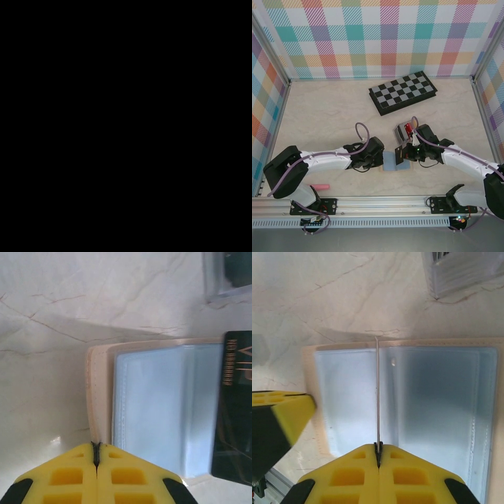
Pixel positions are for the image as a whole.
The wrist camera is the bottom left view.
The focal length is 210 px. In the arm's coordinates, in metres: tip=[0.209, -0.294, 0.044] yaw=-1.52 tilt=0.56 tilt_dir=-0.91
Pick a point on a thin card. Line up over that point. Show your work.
Thin card: at (240, 409)
Spot straight below the gripper: (75, 435)
Gap right in the image ≈ 0.079 m
Gap up in the image ≈ 0.014 m
Image right, in the arm's axes = (cos(yaw), sin(yaw)) = (cos(-1.52), sin(-1.52)) = (0.051, -0.999)
Image up, in the arm's axes = (-sin(yaw), cos(yaw)) = (0.999, 0.051)
Move = gap right * image right + gap up * image up = 0.079 * (0.051, -0.999) + 0.014 * (0.999, 0.051) = (0.018, -0.078) m
New position = tip + move = (0.209, -0.294) + (0.018, -0.078) = (0.227, -0.372) m
Distance to move = sqrt(0.018^2 + (-0.078)^2) = 0.080 m
Already lined up (within 0.02 m)? 0.080 >= 0.02, so no
